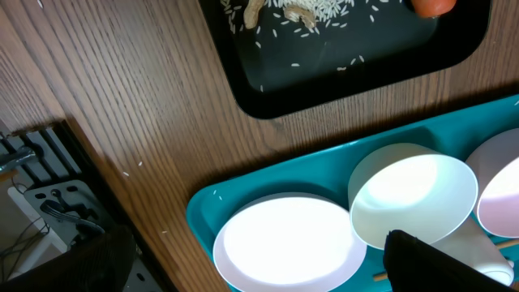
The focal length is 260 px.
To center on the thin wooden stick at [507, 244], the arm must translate right.
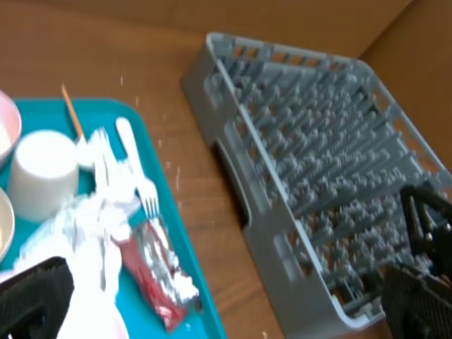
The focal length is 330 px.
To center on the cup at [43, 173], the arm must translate left.
